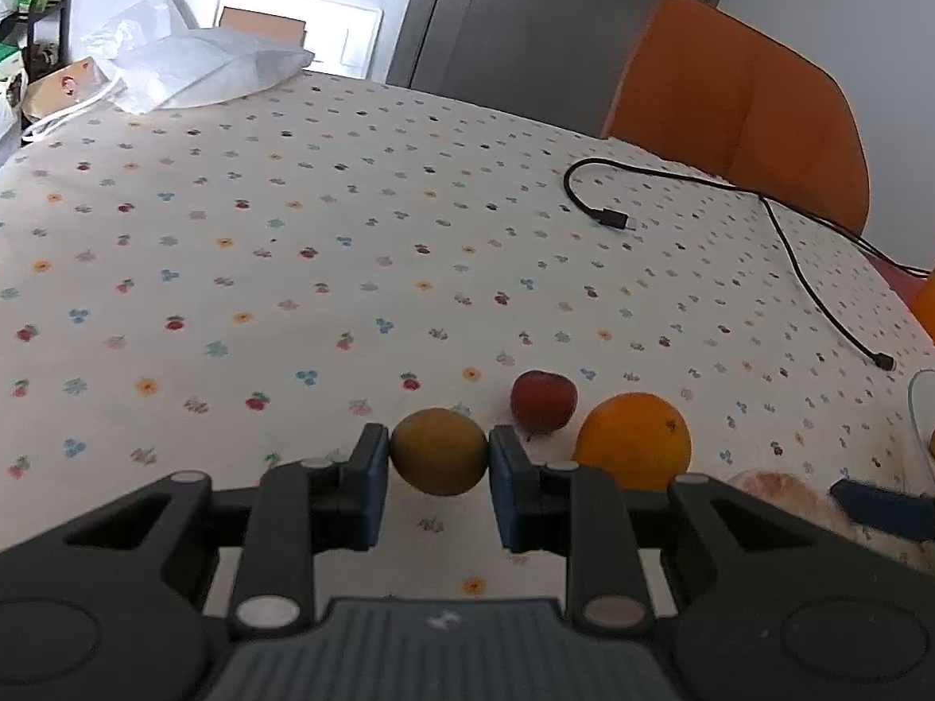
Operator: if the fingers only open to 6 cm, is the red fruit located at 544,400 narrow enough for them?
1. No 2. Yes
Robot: 2
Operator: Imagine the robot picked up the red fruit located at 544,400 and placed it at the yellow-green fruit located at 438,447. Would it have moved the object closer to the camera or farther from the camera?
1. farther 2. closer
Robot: 2
